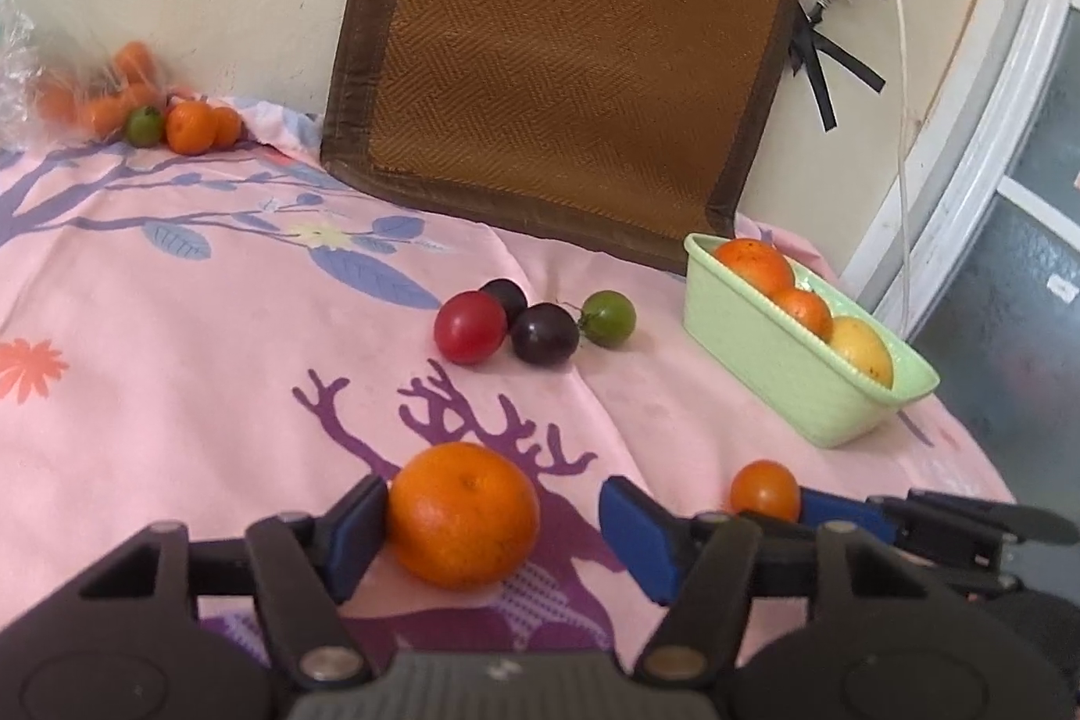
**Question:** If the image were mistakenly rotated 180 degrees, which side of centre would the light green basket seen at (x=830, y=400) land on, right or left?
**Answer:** left

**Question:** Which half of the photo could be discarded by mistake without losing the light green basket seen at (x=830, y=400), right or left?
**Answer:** left

